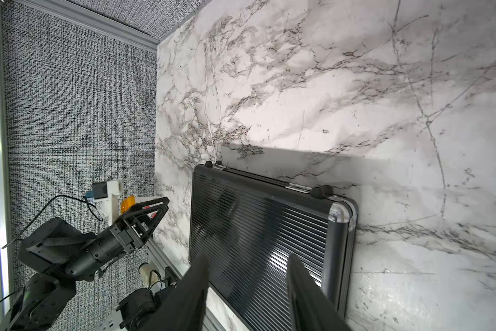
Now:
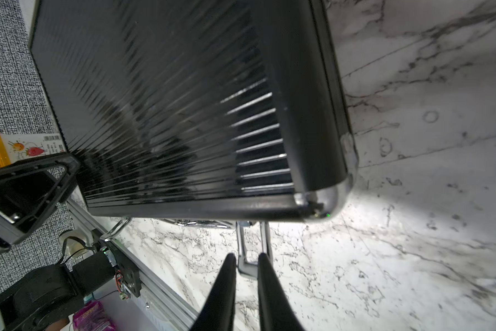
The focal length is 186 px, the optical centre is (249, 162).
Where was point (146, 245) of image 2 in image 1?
hidden
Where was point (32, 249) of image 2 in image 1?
[121, 273]
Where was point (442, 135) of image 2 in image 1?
[353, 269]
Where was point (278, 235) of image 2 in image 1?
hidden
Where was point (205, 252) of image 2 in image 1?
hidden
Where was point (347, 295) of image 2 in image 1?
out of view
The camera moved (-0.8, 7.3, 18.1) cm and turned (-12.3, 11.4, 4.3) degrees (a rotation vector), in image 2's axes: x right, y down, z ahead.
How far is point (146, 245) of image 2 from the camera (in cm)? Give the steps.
Match in image 1: hidden, so can't triangulate
Depth by eye ≈ 31.2 cm
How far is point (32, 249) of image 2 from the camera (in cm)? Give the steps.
Match in image 1: (121, 273)
Lens distortion: small, but non-square pixels can throw off triangulation
Depth by eye ≈ 51.1 cm
